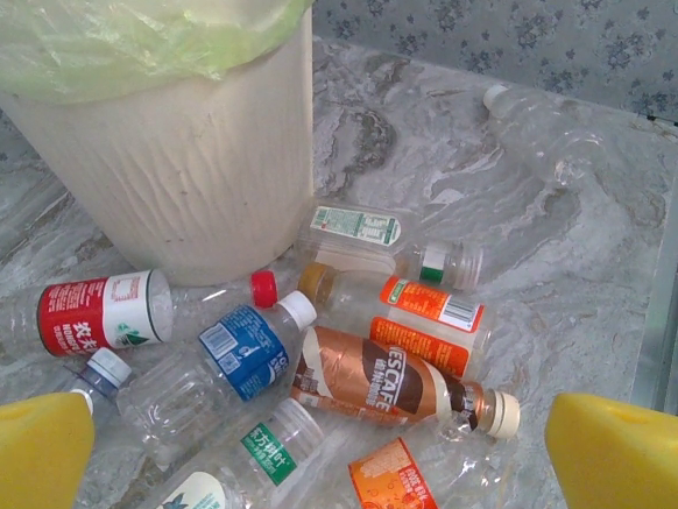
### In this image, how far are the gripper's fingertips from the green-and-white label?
30.9cm

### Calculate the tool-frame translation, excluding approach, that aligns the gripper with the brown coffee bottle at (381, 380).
right by 4.6cm; down by 14.8cm

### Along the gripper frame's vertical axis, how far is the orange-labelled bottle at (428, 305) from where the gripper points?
down by 11.6cm

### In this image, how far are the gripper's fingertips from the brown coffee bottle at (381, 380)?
23.6cm

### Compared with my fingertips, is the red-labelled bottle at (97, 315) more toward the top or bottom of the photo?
top

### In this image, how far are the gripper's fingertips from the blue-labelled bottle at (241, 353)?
24.9cm

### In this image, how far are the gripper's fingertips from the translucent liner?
20.6cm

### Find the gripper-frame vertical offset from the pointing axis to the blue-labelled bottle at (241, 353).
down by 14.1cm

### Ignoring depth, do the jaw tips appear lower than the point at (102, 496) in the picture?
no

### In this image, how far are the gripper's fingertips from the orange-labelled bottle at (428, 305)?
26.6cm

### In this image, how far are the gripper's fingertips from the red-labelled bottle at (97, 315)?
32.1cm

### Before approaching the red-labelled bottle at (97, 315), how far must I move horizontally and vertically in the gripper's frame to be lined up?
left by 17.4cm; down by 13.3cm

